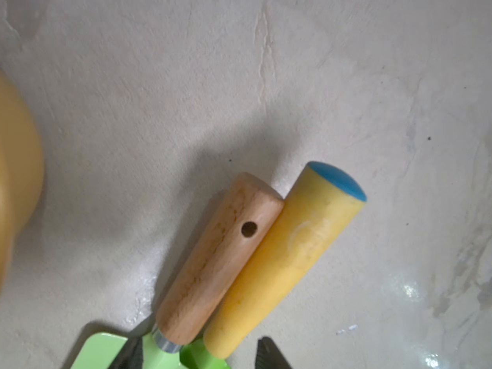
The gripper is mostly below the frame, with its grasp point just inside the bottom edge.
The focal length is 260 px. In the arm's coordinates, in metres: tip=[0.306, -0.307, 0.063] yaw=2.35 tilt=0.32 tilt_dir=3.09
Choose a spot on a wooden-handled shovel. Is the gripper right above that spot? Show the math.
Wooden-handled shovel: at (217, 253)
Going straight down, the gripper lands at: (196, 314)
Error right in the image ~ 0.008 m
Error up in the image ~ 0.027 m
Image right, in the arm's axes = (cos(yaw), sin(yaw)) = (cos(2.35), sin(2.35)) = (-0.703, 0.711)
Image up, in the arm's axes = (-sin(yaw), cos(yaw)) = (-0.711, -0.703)
Move = error right * image right + error up * image up = 0.008 * (-0.703, 0.711) + 0.027 * (-0.711, -0.703) = (-0.025, -0.013) m
Target = tip + move = (0.306, -0.307) + (-0.025, -0.013) = (0.281, -0.320) m
Length of the move = sqrt((-0.025)**2 + (-0.013)**2) = 0.028 m
Lined up (within 0.02 m)? 0.028 >= 0.02, so no
